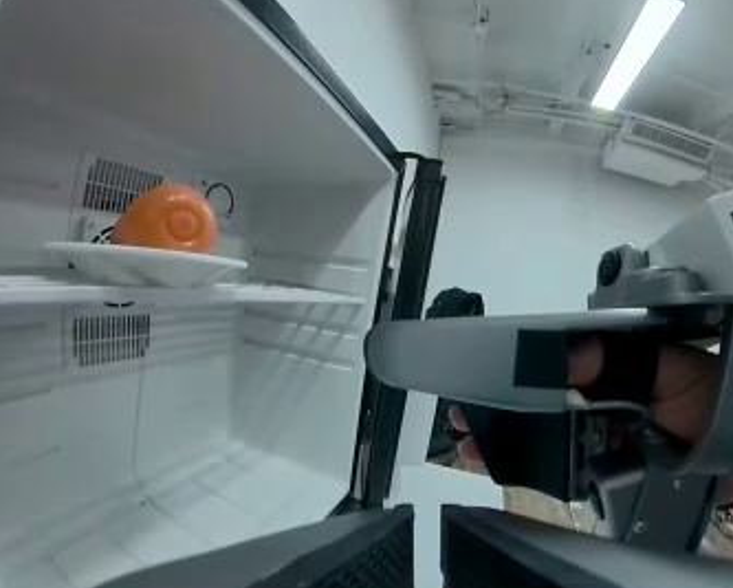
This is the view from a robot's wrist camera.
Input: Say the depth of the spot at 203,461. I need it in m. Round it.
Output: Somewhere near 0.4 meters.
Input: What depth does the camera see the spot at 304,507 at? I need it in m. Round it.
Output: The camera is 0.4 meters from the spot at 304,507.
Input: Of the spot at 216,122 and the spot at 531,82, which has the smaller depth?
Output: the spot at 216,122
